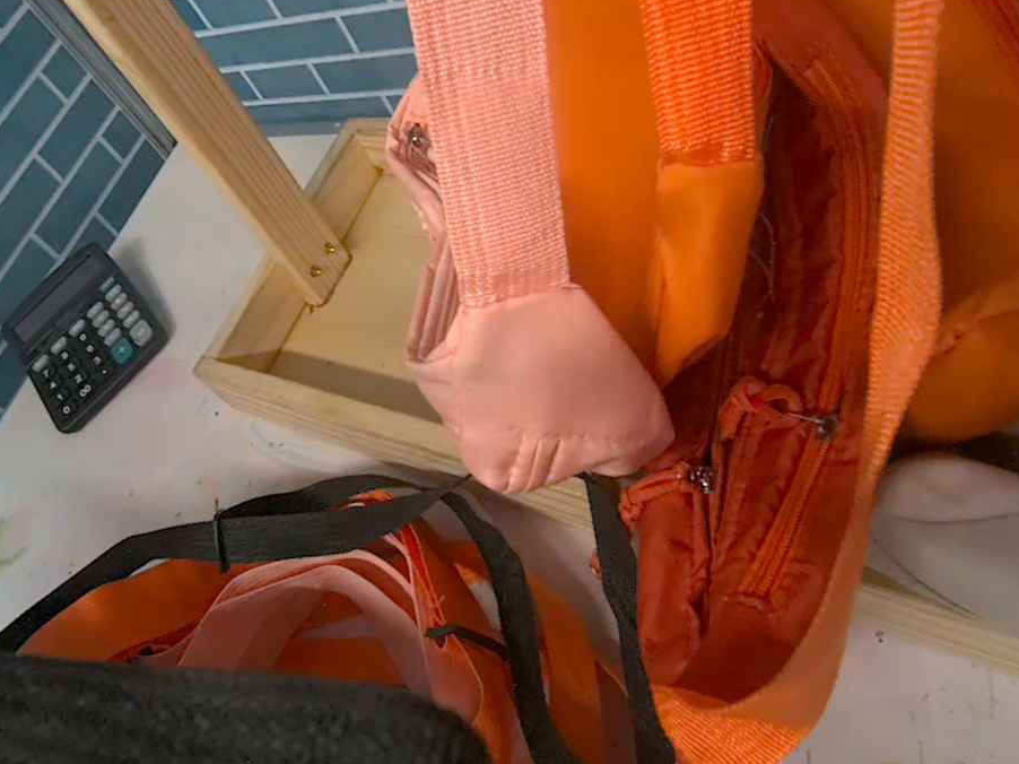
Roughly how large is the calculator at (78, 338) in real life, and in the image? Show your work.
Real span ≈ 11.7 cm
Edge pixels: (31, 380), (135, 290)
Span in pixels = √((135 − 31)² + (380 − 290)²) = 138 px
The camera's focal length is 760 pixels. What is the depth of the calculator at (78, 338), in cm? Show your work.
Depth = focal length × real span / span in pixels = 760 × 11.7 / 138 = 64.4 cm
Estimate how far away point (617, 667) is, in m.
0.358
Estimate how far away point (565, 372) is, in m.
0.258
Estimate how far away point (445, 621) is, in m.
0.353
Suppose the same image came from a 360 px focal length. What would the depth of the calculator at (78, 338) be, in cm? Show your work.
Depth = focal length × real span / span in pixels = 360 × 11.7 / 138 = 30.5 cm
